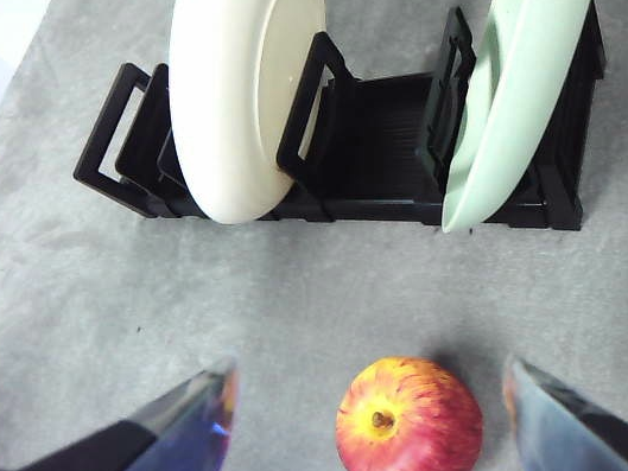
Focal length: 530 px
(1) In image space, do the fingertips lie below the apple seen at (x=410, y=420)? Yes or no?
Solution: no
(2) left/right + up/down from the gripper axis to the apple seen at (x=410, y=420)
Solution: right 2 cm and down 9 cm
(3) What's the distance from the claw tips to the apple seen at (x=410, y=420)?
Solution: 13 cm
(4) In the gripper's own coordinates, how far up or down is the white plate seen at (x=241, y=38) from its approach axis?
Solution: up 8 cm
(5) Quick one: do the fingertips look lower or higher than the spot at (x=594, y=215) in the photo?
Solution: lower
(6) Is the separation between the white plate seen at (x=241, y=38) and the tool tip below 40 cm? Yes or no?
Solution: yes
